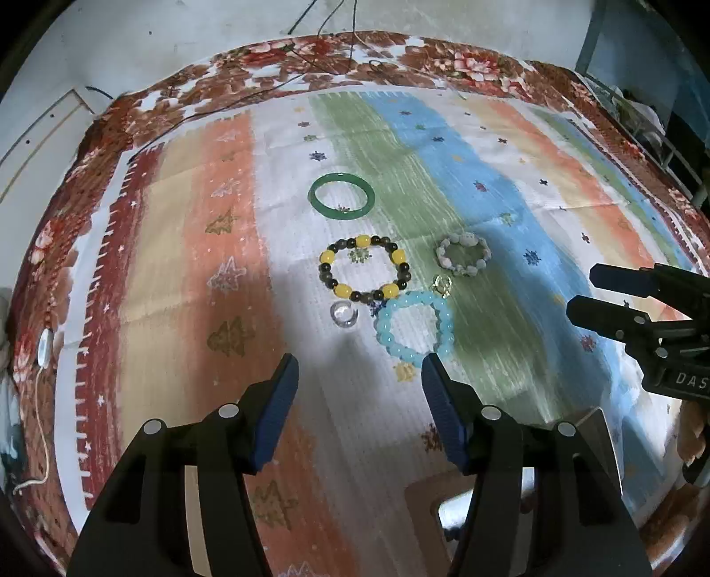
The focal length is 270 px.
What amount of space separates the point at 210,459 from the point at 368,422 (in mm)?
146

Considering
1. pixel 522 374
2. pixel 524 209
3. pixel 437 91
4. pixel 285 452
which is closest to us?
pixel 285 452

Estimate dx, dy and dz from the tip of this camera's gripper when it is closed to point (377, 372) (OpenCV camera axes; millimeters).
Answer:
(14, 26, 73)

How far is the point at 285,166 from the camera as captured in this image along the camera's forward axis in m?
0.323

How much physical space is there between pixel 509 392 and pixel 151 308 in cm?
34.8

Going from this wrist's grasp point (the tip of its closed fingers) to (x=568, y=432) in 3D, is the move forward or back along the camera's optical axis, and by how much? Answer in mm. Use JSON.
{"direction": "back", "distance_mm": 73}

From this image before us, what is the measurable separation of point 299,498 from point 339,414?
0.072m

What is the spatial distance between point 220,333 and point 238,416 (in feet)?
0.530

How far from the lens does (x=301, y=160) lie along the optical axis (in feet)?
1.083

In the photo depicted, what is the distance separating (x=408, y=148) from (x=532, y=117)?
1.645 feet

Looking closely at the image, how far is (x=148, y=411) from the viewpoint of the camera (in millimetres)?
168

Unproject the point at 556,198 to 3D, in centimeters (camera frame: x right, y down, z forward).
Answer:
(31.0, -14.9, 32.7)

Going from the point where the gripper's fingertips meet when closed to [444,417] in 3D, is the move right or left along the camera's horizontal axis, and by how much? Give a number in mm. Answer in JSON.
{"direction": "right", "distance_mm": 30}

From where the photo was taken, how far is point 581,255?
10.78 inches

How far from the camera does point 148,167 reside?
0.339 meters

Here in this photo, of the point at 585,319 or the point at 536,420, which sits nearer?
the point at 585,319

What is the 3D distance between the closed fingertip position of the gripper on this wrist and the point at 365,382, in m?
0.075

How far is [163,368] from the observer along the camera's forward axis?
0.625ft

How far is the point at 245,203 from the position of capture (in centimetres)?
28.7

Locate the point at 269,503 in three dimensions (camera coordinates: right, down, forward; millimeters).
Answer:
(-63, 149, 143)

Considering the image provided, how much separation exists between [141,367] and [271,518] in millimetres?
175

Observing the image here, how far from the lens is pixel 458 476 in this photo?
6.35 inches

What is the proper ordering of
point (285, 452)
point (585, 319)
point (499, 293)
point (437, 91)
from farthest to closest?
point (437, 91) > point (499, 293) > point (285, 452) > point (585, 319)

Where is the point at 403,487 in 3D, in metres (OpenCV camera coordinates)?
(0.032, 0.139, 0.158)

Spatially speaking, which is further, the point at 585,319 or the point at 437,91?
the point at 437,91

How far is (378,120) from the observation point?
1.305ft

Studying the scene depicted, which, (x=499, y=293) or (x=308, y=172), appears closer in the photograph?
(x=499, y=293)
